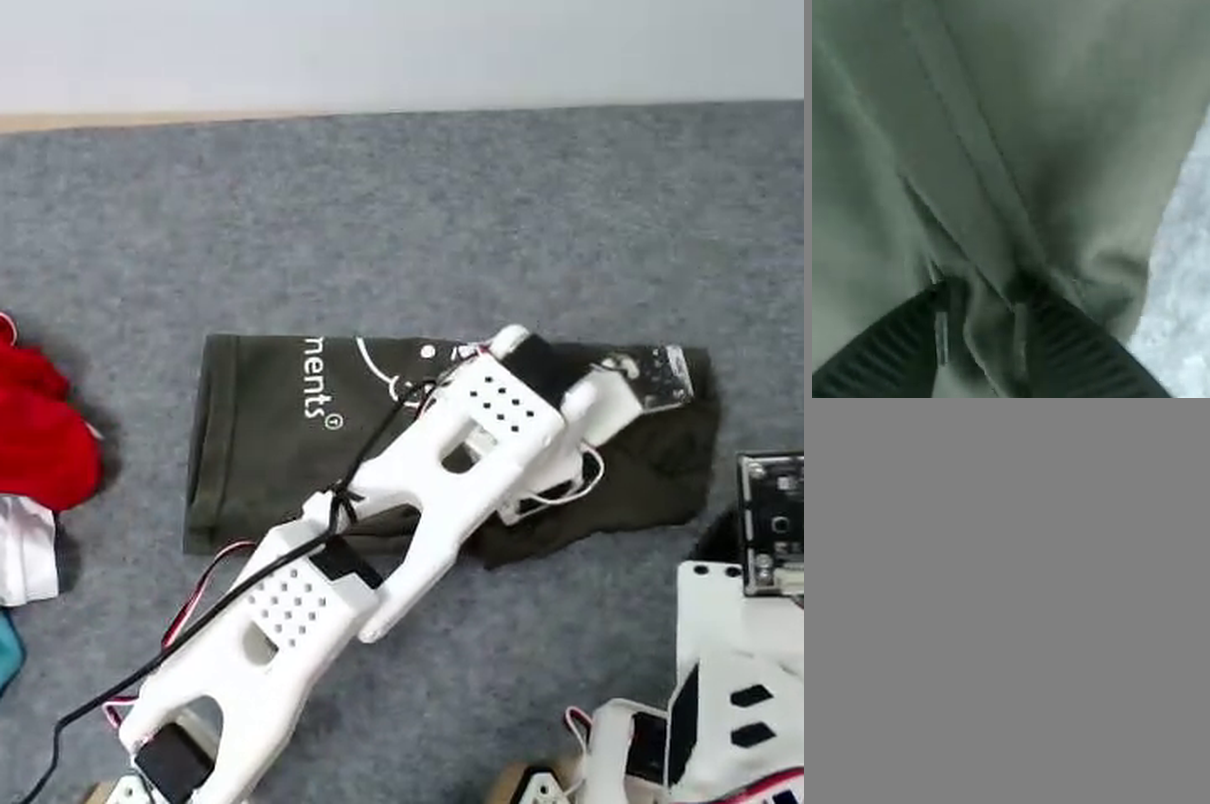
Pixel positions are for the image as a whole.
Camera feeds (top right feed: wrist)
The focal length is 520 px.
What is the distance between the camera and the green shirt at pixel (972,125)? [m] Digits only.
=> 0.109
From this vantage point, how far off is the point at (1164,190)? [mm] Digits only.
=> 118
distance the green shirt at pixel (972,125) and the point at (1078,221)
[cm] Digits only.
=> 3.1
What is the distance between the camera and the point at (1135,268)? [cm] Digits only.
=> 12.5
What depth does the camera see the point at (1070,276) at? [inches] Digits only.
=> 4.8
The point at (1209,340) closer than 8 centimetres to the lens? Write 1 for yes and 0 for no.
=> 0
